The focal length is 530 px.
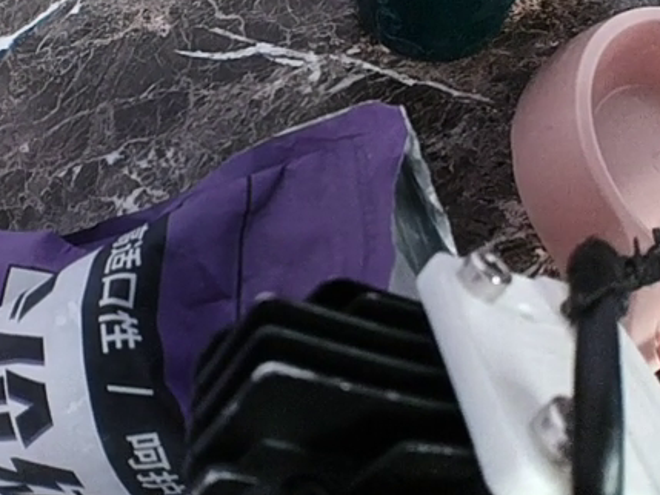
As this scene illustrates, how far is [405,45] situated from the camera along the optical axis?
25.0 cm

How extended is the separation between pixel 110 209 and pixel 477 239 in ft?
0.600

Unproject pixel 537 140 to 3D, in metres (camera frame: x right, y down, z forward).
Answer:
(0.095, -0.048, 0.226)

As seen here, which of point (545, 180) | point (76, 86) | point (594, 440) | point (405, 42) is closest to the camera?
point (594, 440)

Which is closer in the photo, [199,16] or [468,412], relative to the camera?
[468,412]

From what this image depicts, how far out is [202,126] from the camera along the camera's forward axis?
26.0cm

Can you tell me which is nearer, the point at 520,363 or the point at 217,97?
the point at 520,363

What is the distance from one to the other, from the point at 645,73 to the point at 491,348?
0.258 m

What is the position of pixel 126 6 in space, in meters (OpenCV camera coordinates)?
(-0.122, -0.143, 0.277)

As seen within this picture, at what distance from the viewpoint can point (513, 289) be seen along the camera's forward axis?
6.9cm

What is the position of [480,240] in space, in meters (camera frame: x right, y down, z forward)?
(0.071, -0.003, 0.243)

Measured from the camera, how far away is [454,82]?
25.9 cm

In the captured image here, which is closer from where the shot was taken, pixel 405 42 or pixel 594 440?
pixel 594 440

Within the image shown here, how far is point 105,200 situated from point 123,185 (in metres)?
0.013

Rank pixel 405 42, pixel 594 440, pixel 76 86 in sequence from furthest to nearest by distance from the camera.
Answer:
pixel 76 86, pixel 405 42, pixel 594 440

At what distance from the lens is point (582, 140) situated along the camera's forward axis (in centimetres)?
19.8

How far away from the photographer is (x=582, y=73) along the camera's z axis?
20.3 cm

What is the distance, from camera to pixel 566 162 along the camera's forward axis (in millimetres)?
208

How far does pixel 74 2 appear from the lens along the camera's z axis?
0.281m

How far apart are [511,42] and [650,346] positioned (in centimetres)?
17.4

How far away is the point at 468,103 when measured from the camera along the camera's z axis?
0.256m

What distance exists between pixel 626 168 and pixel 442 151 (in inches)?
3.81

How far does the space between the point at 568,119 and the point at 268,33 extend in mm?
162
